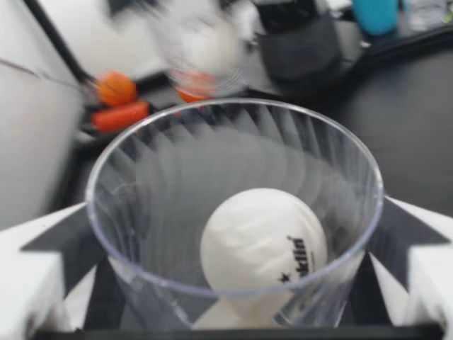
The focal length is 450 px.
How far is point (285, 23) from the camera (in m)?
0.633
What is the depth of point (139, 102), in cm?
78.9
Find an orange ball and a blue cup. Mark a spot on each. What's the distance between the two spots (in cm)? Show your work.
Orange ball: pixel (117, 90), depth ≈ 83.6 cm
Blue cup: pixel (376, 15), depth ≈ 71.2 cm
Offset in the image plane ≈ 45.4 cm
Depth offset = 83.6 - 71.2 = 12.4 cm
Straight-line distance = √(offset in the image plane² + depth offset²) = √(45.4² + 12.4²) = 47.1 cm
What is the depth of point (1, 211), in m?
0.572
